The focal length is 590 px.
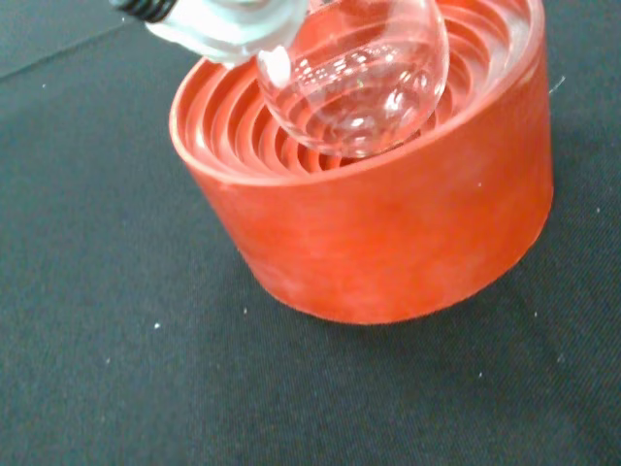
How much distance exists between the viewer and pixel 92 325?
0.615 ft

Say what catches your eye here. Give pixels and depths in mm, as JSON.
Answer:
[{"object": "flask", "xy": [354, 73], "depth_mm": 145}]

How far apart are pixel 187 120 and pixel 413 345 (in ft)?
0.279

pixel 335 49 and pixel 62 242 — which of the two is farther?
pixel 62 242

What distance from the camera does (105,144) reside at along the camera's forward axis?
10.44 inches

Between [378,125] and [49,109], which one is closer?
[378,125]

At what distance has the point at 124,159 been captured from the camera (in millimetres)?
251

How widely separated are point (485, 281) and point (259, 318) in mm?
63

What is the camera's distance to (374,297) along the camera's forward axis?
0.146 m

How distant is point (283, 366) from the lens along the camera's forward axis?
15.4 centimetres

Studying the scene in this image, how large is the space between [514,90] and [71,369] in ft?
0.472

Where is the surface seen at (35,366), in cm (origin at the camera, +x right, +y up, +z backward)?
(-8.5, -4.1, -18.3)

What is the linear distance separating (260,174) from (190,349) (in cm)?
5.6

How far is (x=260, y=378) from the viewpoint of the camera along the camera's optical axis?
0.154 metres

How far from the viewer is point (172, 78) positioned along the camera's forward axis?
290 mm

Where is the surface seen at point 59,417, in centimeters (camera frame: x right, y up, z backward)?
(-7.0, -5.1, -16.6)

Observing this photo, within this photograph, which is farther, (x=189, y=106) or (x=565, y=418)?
(x=189, y=106)

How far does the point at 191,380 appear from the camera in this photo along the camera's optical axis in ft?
0.528
